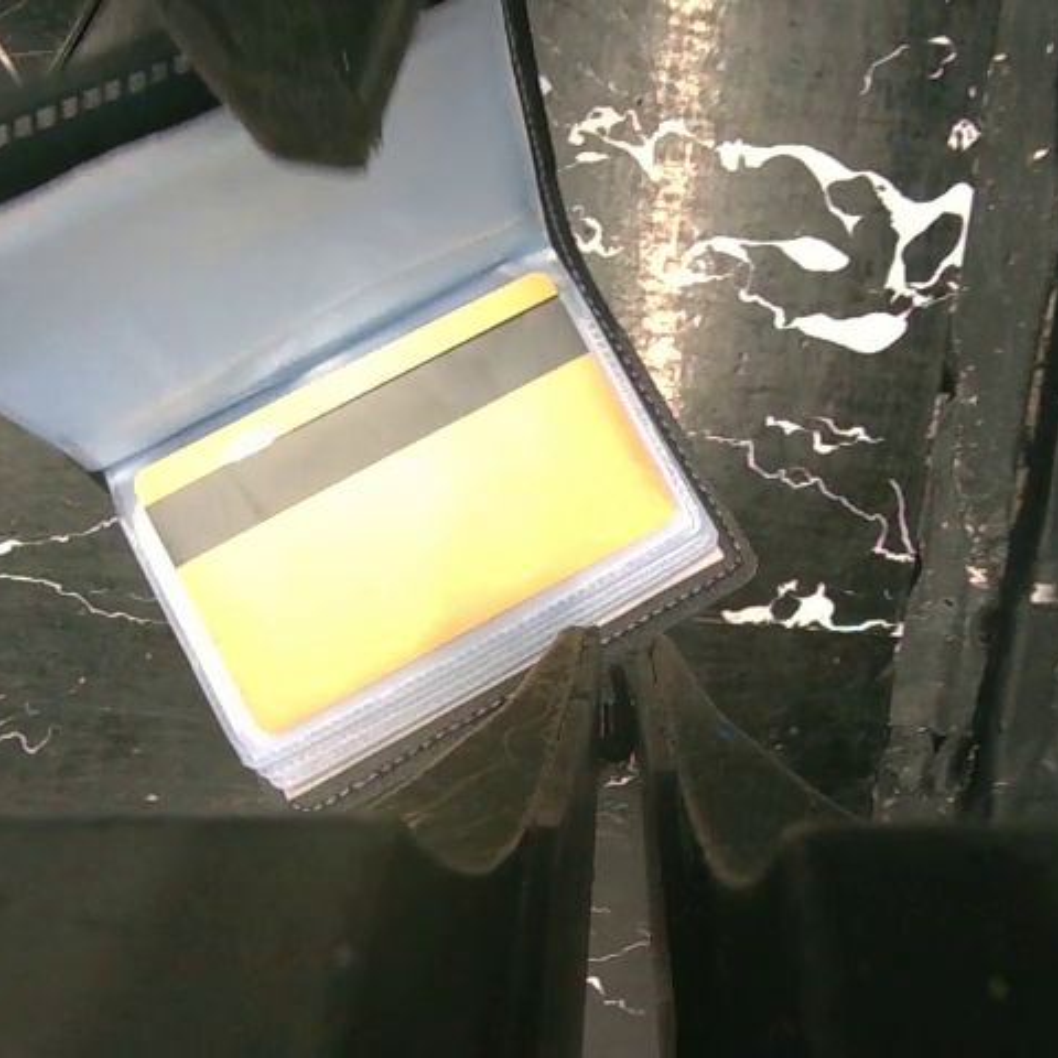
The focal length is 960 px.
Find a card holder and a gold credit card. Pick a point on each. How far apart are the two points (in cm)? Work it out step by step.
Card holder: pixel (318, 351), depth ≈ 16.2 cm
Gold credit card: pixel (441, 479), depth ≈ 17.0 cm
Offset in the image plane ≈ 2.9 cm
Depth offset = 17.0 − 16.2 = 0.8 cm
Distance = √(offset in the image plane² + depth offset²) = √(2.9² + 0.8²) = 3.0 cm
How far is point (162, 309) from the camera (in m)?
0.138
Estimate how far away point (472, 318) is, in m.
0.170
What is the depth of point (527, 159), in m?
0.153
